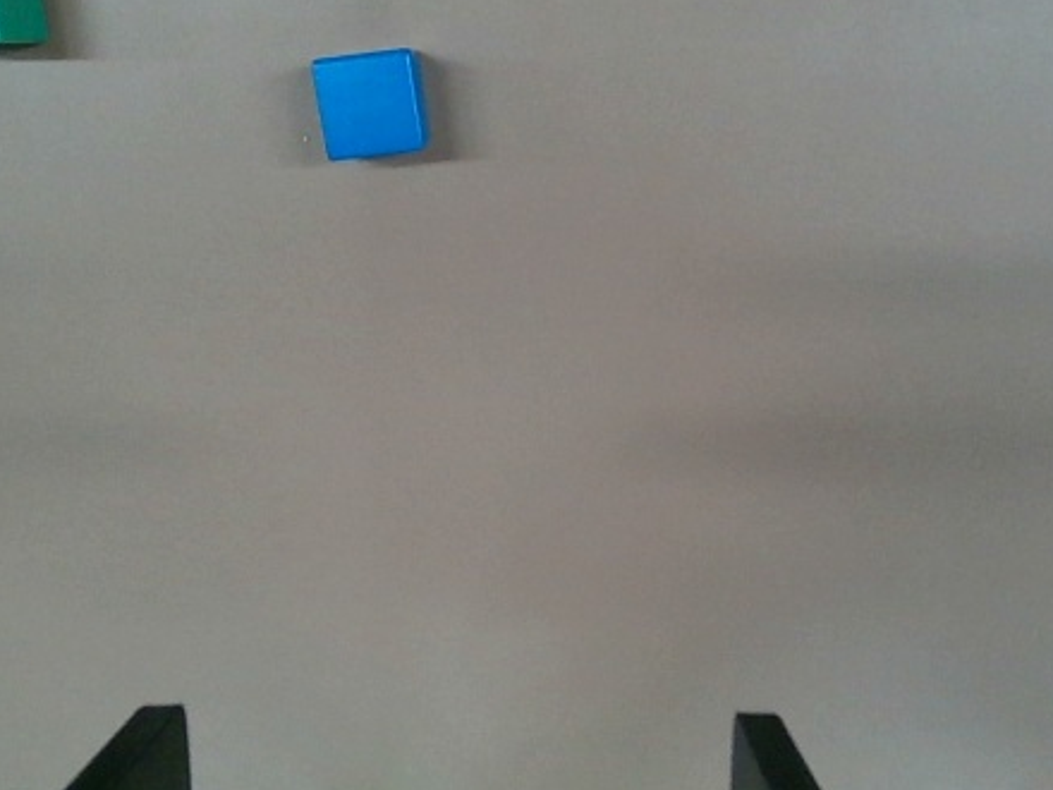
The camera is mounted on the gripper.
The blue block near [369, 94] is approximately 51 millimetres in width.
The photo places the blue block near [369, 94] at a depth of 447 millimetres.
